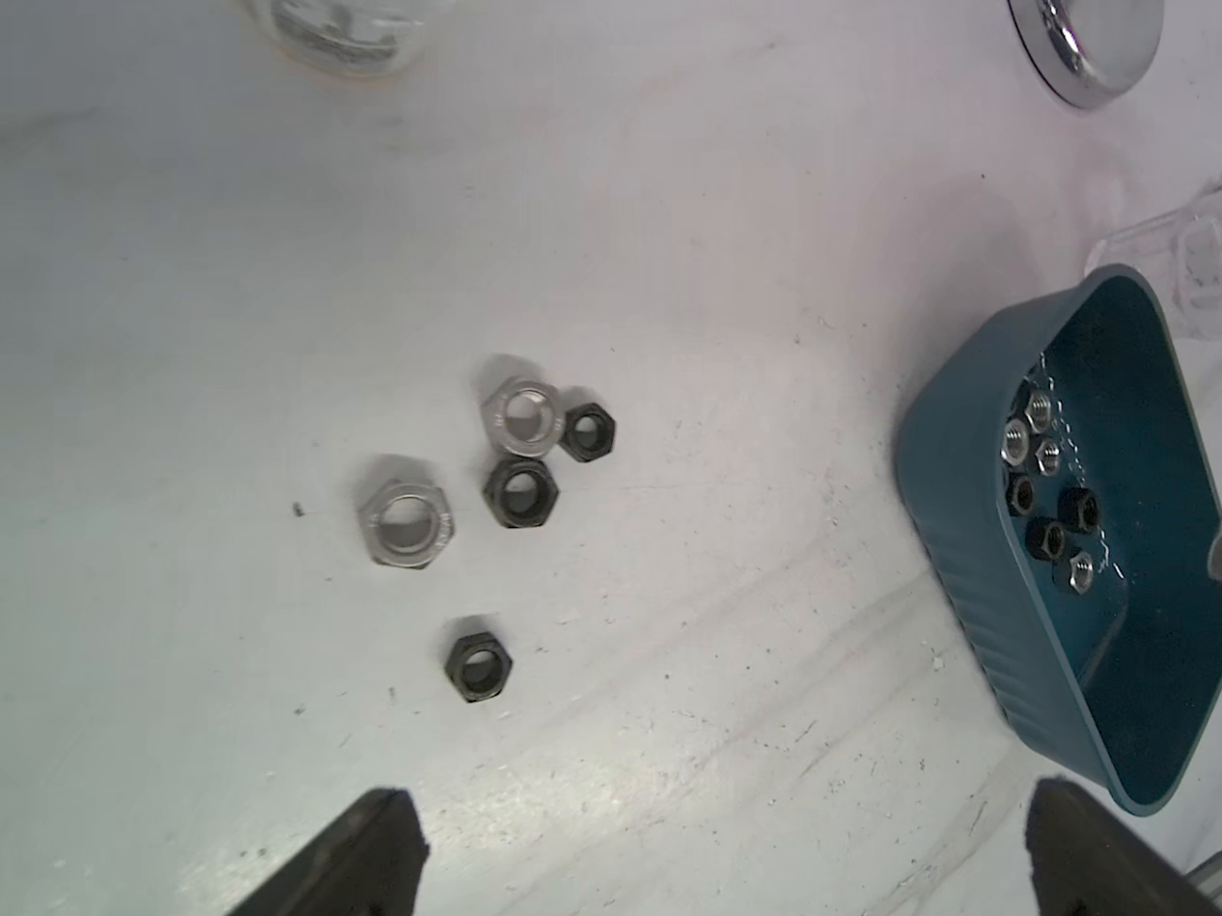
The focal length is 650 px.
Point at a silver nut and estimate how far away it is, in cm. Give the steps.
Location: (520, 412)
Edge pixels: (481, 408), (565, 425)
Size in the image = √((565 − 481)² + (425 − 408)²) = 86 px
True size ≈ 2.7 cm
Distance = focal length × true size / size in the image = 650 × 2.7 / 86 = 20.4 cm
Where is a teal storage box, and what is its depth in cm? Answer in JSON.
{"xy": [1106, 666], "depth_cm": 39.8}
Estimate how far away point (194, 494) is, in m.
0.173
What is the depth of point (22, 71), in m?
0.155
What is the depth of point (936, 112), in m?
0.333
